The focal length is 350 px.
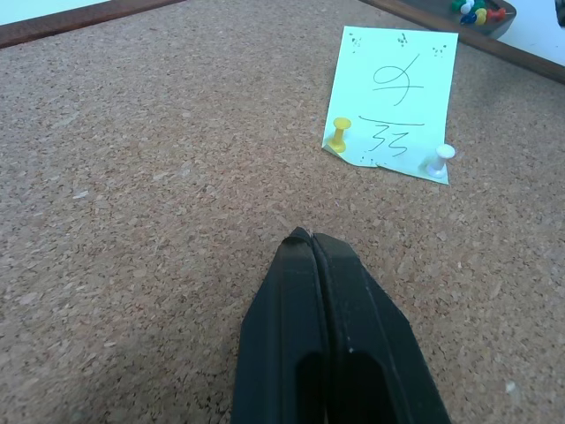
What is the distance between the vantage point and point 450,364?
0.090 m

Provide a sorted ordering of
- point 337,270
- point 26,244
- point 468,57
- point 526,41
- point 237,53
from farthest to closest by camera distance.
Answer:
point 526,41
point 468,57
point 237,53
point 26,244
point 337,270

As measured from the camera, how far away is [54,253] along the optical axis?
9.8cm

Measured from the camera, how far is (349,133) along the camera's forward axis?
0.475 feet

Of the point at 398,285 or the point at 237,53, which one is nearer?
the point at 398,285

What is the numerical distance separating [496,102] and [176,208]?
6.48 inches

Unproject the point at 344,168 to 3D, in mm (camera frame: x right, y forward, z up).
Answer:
(23, 132, 18)

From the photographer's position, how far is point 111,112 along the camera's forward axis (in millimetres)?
139

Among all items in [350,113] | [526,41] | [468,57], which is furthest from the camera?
[526,41]

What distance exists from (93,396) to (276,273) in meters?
0.050

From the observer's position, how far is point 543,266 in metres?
0.112

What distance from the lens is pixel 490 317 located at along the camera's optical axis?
99 millimetres

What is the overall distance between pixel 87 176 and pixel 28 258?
3.3cm

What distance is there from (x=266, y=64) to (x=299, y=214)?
0.317 feet

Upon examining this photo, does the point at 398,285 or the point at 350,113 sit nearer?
the point at 398,285

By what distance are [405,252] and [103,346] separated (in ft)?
0.291

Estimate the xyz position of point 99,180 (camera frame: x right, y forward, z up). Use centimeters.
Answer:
(-6.1, 11.6, 1.2)

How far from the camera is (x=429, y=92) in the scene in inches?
5.88

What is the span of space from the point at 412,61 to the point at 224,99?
3.29 inches

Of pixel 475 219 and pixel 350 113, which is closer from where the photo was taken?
pixel 475 219

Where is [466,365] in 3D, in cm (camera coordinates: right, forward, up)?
(4.8, 9.0, -3.9)

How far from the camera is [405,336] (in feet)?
0.210

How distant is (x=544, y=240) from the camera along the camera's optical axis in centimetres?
11.9
